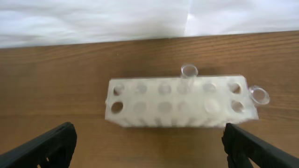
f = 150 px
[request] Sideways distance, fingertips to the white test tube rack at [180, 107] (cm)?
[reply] 3.3 cm to the right, more or less.
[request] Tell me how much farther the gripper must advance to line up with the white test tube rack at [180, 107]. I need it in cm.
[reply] 8.0 cm ahead.
